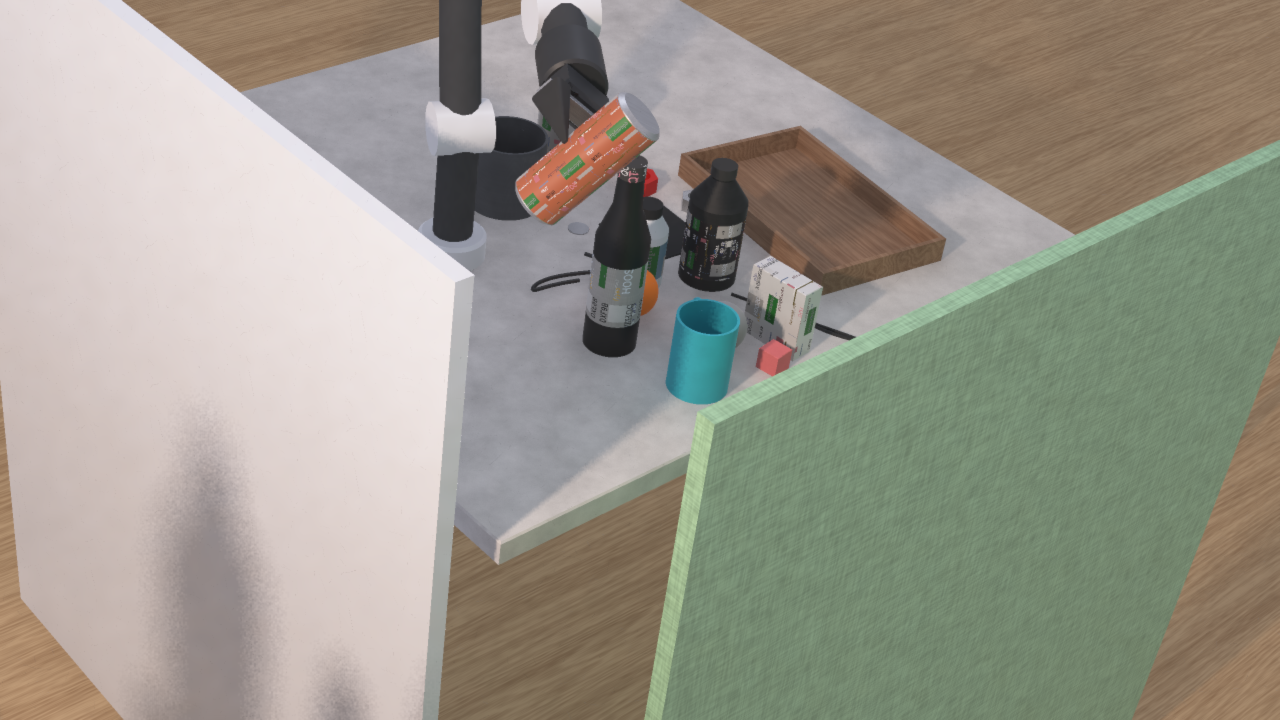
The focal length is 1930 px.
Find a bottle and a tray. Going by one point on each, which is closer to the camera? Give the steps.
Bottle: pixel (714, 230), depth: about 219.1 cm
Tray: pixel (819, 210), depth: about 241.1 cm
Depths: 219.1 < 241.1
Closer to the camera: bottle
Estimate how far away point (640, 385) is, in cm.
207.8
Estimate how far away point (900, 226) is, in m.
2.394
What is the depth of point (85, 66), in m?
1.984
